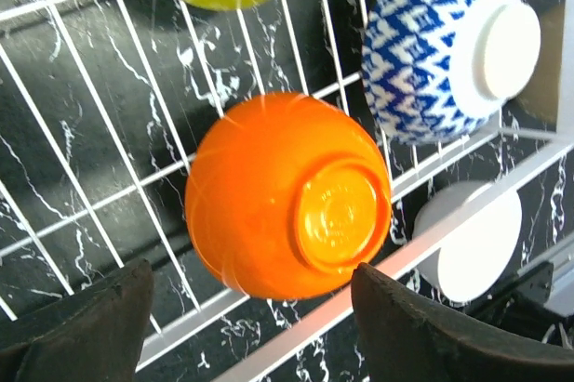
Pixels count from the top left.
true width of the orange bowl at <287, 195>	10.2 centimetres.
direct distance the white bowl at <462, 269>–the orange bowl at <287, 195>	27.2 centimetres.
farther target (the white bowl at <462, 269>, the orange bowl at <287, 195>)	The white bowl.
